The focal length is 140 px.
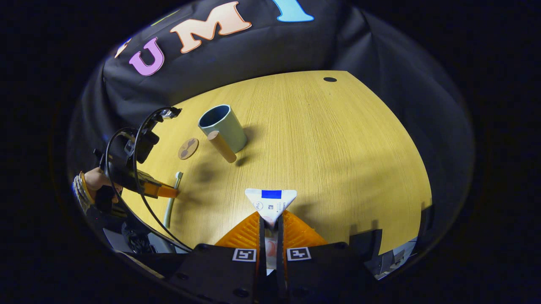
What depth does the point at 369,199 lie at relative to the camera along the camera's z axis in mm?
184

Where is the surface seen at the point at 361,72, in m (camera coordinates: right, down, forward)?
(0.521, -0.546, 0.498)

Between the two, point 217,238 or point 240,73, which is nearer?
point 217,238

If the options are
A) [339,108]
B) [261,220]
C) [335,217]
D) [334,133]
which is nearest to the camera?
[261,220]

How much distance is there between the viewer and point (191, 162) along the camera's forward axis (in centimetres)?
33.0

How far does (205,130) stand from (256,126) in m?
0.15

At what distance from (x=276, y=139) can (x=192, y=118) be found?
1.338ft

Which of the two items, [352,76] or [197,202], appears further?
[352,76]

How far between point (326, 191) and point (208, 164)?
0.895 feet

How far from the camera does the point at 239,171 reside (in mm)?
278

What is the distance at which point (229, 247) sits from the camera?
0.221ft

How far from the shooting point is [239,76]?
58.9cm

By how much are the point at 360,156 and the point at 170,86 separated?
39.32 inches

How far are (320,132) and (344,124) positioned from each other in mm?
73

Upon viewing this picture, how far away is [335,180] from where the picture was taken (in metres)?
0.22

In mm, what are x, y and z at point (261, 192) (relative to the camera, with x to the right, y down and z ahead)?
(-9, 40, 132)

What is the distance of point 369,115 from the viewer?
30.1 centimetres

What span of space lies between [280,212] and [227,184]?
177 mm

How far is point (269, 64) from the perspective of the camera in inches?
20.95

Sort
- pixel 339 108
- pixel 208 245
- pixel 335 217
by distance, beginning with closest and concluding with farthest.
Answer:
pixel 208 245, pixel 335 217, pixel 339 108

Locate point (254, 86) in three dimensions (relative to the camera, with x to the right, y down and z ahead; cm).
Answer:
(-7.1, -35.2, 52.4)

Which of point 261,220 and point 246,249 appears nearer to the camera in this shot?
point 246,249

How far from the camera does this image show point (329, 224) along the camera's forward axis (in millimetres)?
180
